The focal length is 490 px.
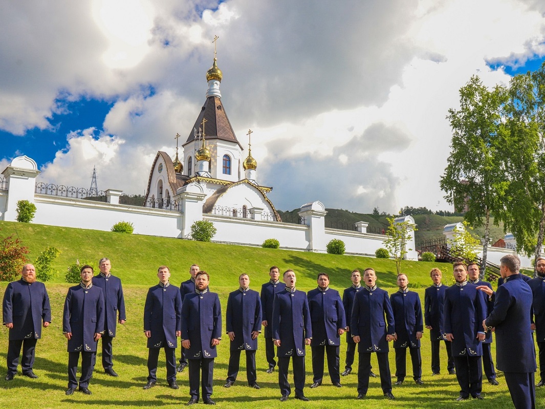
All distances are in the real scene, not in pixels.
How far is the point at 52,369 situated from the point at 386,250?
1038 inches

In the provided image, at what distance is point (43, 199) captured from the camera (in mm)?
23617

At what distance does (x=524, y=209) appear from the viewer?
24.5 m

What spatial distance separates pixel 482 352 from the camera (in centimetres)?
843

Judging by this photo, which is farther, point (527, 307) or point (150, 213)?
point (150, 213)

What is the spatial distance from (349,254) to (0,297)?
23426 millimetres

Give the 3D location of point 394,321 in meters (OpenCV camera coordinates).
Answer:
(2.45, 2.35, 9.81)

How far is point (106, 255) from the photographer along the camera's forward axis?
67.5 feet

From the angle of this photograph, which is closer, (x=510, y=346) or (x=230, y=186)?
(x=510, y=346)

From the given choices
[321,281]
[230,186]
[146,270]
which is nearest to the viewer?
[321,281]

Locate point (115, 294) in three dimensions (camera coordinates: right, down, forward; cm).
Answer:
(-304, 174, 960)

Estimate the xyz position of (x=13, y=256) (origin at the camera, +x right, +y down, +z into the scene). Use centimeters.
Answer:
(-750, 151, 1437)

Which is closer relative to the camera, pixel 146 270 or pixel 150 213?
pixel 146 270

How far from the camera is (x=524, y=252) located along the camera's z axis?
121 feet

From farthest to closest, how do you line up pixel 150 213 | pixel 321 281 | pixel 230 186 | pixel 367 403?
pixel 230 186 > pixel 150 213 > pixel 321 281 > pixel 367 403

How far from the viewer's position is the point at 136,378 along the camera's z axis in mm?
9194

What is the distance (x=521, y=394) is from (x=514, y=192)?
70.3ft

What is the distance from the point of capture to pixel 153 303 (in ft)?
30.4

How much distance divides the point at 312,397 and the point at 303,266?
17995 mm

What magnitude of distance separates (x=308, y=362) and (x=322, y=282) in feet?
10.1

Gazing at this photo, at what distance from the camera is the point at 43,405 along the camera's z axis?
7.28 m

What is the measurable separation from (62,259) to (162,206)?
1048 cm

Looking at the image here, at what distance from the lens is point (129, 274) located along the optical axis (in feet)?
62.6
